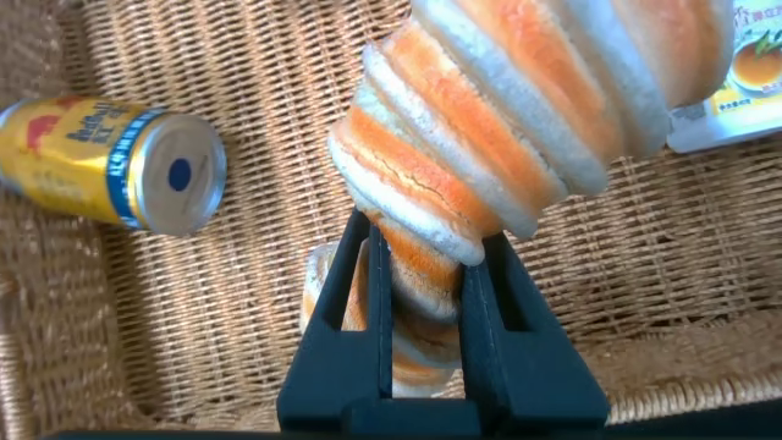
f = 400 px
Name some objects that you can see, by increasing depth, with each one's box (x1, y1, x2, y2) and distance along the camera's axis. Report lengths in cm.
white yellow food package: [668, 0, 782, 153]; 15.8 cm
gold beverage can: [0, 97, 226, 236]; 18.0 cm
wicker basket: [0, 0, 782, 439]; 19.9 cm

